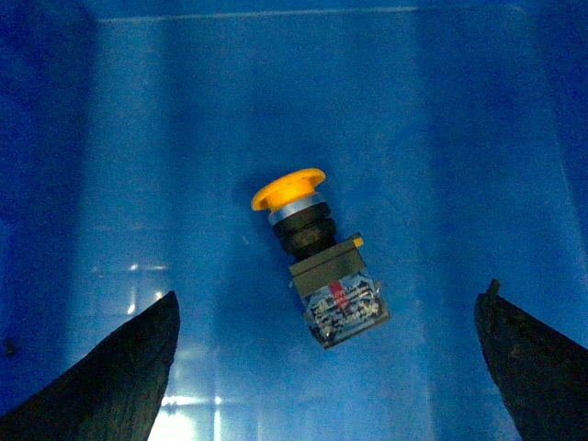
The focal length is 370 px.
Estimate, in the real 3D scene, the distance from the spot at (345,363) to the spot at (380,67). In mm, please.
roughly 173 millimetres
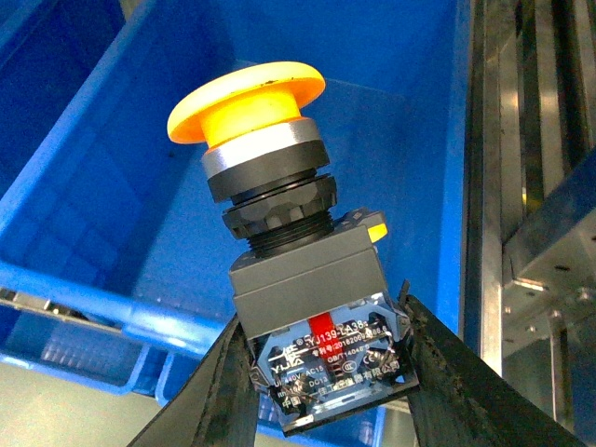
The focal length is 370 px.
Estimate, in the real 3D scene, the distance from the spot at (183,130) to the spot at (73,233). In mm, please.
roughly 295 millimetres
